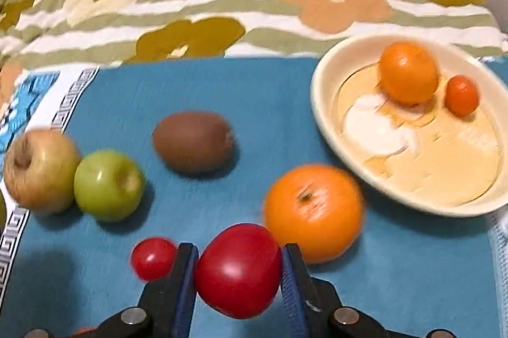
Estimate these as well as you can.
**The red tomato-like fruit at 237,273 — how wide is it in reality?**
The real-world width of the red tomato-like fruit at 237,273 is close to 2.9 centimetres.

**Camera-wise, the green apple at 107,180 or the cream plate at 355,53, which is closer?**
Weighing the green apple at 107,180 against the cream plate at 355,53 for camera distance, the nearer is the green apple.

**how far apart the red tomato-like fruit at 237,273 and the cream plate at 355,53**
The red tomato-like fruit at 237,273 and the cream plate at 355,53 sit about 25.3 centimetres from each other.

